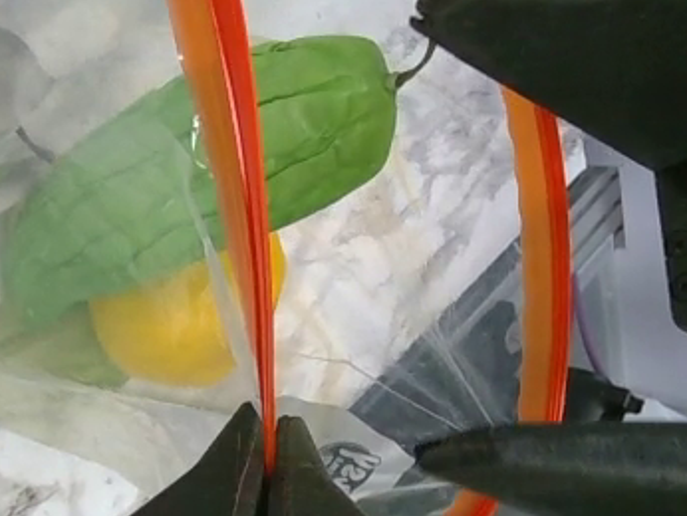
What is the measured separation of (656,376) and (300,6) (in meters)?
0.628

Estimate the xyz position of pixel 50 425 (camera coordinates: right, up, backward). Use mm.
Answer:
(-136, -78, -349)

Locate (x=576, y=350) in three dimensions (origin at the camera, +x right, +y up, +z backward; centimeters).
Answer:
(23.4, -9.4, -79.1)

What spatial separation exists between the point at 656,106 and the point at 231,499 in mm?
109

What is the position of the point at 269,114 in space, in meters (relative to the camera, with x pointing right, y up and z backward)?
(-0.016, 0.030, -0.167)

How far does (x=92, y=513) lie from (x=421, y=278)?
0.292m

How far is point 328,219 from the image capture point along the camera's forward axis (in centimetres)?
49.2

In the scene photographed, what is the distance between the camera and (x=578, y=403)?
0.517m

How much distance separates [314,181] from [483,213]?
46.8 cm

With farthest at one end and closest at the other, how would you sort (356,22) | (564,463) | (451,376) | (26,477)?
(451,376) → (356,22) → (26,477) → (564,463)

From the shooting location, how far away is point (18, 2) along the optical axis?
32.8 centimetres

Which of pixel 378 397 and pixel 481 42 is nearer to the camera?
pixel 481 42

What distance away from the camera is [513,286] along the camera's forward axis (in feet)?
2.214

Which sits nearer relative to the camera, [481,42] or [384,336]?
[481,42]

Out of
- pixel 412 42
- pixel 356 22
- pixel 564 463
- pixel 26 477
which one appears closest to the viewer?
pixel 564 463

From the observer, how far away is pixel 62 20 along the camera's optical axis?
34.2 cm

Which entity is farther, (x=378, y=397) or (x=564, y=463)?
(x=378, y=397)

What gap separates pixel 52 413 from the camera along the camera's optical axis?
13.44 inches

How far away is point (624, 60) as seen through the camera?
138mm

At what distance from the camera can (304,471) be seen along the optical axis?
0.106m

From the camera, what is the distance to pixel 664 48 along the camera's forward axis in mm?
136

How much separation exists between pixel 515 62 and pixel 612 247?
0.726 meters

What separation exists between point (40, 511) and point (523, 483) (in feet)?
1.080
